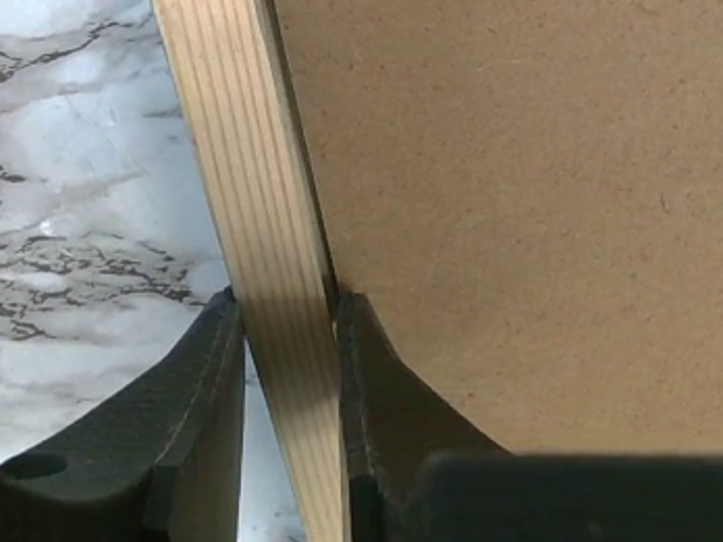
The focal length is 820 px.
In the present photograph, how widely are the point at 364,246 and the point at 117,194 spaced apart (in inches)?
1.82

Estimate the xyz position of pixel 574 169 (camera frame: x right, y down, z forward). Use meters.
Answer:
(0.038, -0.019, 0.148)

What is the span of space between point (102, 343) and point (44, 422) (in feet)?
0.076

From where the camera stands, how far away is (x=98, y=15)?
0.431ft

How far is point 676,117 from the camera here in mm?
145

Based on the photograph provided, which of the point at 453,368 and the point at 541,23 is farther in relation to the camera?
the point at 453,368

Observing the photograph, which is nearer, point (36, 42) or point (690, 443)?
point (36, 42)

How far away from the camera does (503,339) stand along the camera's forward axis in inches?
6.45

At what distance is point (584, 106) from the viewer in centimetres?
14.2

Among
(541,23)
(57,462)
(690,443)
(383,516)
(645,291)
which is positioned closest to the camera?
(383,516)

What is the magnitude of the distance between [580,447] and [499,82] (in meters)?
0.084

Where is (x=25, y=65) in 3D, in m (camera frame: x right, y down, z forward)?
(-0.057, -0.035, 0.134)

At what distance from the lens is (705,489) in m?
0.035

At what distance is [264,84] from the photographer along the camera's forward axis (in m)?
0.125

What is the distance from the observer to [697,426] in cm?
18.1

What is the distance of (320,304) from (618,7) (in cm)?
7.1

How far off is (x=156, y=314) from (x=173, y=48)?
0.058 meters

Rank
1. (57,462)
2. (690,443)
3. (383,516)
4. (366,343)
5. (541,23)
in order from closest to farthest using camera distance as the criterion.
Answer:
(383,516), (57,462), (366,343), (541,23), (690,443)

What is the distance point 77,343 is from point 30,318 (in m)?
0.010

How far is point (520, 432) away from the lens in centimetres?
17.6

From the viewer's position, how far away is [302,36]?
0.132m

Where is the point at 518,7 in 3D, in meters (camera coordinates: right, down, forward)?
(0.026, -0.044, 0.133)

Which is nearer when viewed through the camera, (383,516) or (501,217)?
(383,516)
